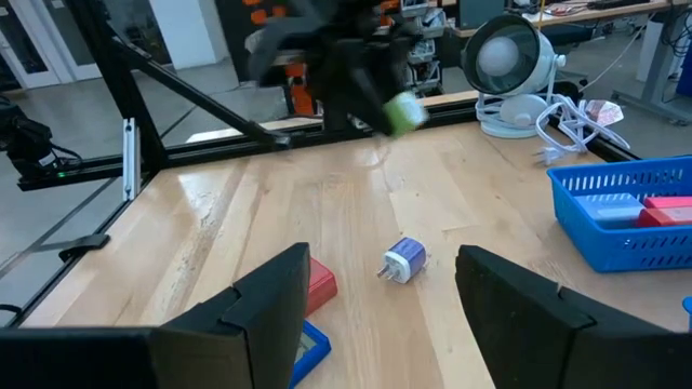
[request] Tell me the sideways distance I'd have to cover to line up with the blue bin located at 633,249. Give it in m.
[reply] Just about 0.230 meters to the right.
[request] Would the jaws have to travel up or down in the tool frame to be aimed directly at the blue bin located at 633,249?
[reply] It's down.
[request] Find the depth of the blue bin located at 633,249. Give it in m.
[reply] 0.292 meters or so.
